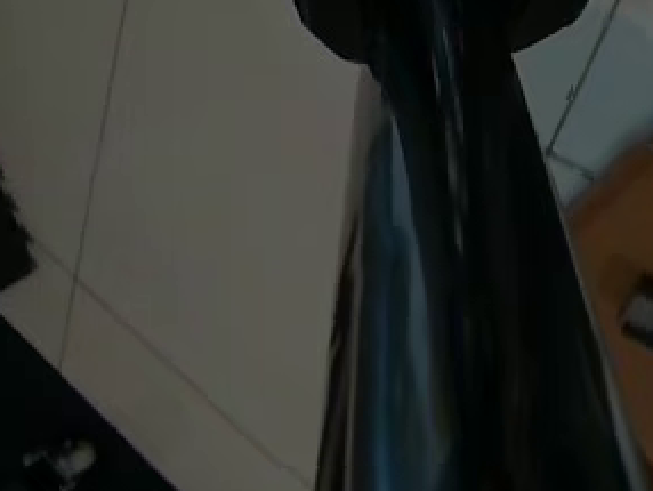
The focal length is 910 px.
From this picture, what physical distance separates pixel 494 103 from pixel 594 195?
0.52 meters

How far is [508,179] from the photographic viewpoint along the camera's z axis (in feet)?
0.25

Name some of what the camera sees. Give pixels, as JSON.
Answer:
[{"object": "dark broom pole", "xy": [446, 387]}]

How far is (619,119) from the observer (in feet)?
2.18

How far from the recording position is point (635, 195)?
65.2 centimetres

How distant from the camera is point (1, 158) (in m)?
1.19

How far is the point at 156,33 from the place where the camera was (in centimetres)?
93.9

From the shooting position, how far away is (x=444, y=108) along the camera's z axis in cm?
8.2

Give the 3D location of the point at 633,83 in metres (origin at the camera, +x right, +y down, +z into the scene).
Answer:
(0.227, -0.120, 0.650)

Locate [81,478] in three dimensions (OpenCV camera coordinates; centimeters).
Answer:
(-33.0, 31.1, 126.2)

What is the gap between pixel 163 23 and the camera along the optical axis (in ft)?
3.05

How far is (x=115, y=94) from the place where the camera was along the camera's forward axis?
1.01 meters
